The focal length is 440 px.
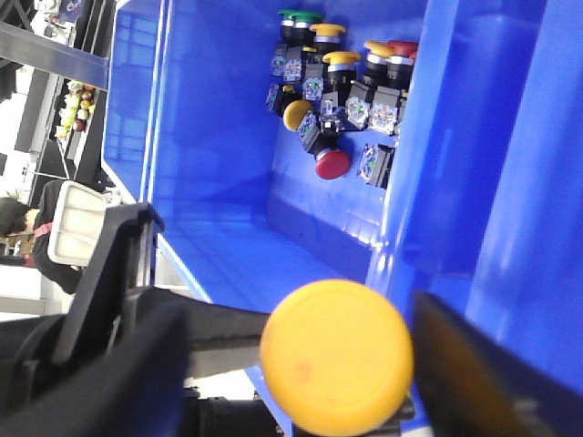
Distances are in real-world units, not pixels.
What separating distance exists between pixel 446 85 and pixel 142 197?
0.484 metres

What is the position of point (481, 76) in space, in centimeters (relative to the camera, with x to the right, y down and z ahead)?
(6.4, -4.5, 15.5)

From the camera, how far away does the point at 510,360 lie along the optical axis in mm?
81

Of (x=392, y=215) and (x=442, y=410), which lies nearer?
(x=442, y=410)

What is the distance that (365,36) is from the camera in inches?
16.98

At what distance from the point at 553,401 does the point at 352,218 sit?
0.387m

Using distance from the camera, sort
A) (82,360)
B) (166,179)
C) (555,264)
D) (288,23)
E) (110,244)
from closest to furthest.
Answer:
(555,264)
(82,360)
(110,244)
(288,23)
(166,179)

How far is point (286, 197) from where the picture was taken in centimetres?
56.4

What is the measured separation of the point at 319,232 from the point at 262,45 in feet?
0.807

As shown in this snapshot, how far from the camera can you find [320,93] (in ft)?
1.521

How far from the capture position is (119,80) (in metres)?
0.856

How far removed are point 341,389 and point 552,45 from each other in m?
0.101

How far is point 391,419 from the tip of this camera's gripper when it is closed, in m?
0.045

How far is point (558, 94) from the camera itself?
115mm

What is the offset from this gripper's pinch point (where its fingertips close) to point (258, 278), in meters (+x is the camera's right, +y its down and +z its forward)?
(-0.036, 0.035, 0.314)

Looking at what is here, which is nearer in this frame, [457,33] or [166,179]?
[457,33]

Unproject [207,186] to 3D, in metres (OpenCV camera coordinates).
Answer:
(-0.114, -0.030, 0.580)

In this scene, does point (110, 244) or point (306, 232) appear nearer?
point (110, 244)

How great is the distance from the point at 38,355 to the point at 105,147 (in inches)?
31.73

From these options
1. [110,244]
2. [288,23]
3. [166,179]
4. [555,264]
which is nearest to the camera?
[555,264]

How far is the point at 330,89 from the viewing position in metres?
0.443

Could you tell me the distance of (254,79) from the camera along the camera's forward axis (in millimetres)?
566

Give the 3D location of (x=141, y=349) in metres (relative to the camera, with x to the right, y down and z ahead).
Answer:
(-0.030, 0.028, 0.089)

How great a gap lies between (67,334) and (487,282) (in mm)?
132

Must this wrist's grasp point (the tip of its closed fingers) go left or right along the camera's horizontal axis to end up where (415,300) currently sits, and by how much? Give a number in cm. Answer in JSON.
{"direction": "right", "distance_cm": 2.9}

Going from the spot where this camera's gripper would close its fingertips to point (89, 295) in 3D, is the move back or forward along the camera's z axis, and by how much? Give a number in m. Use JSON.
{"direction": "forward", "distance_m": 0.038}

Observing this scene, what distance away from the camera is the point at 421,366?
10.7 centimetres
